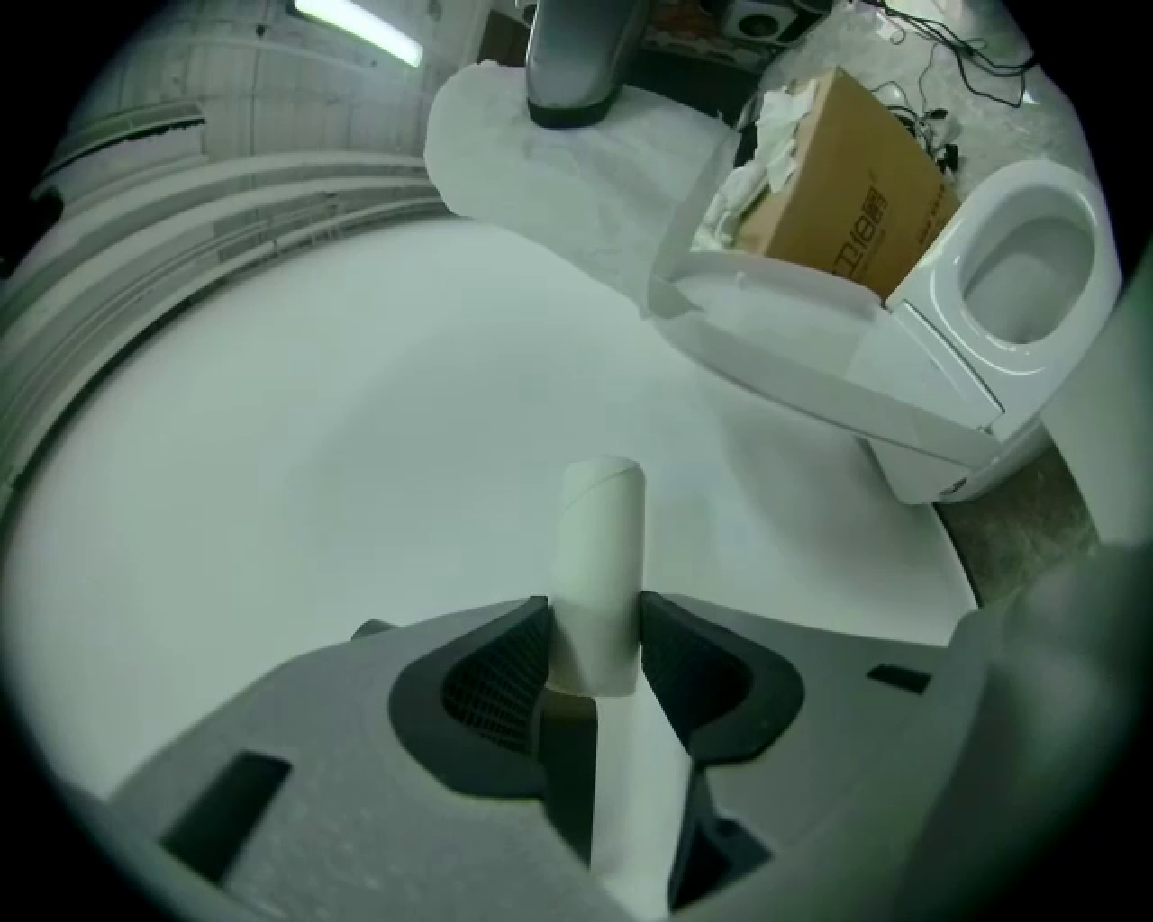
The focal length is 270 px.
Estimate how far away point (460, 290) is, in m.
0.49
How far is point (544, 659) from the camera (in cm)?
10.4
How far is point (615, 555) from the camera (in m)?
0.11
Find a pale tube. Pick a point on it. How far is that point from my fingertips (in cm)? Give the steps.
Where the fingertips would meet: pixel (599, 584), depth: about 11.0 cm
Pale tube: pixel (602, 542), depth: about 11.5 cm
Ahead = object depth - fingertip depth = 11.5 - 11.0 = 0.5 cm
Right of the fingertips: about 0.1 cm
Down from the fingertips: about -1.7 cm
Distance = sqrt(ahead^2 + right^2 + down^2) = sqrt(0.5^2 + 0.1^2 + (-1.7)^2) = 1.8 cm
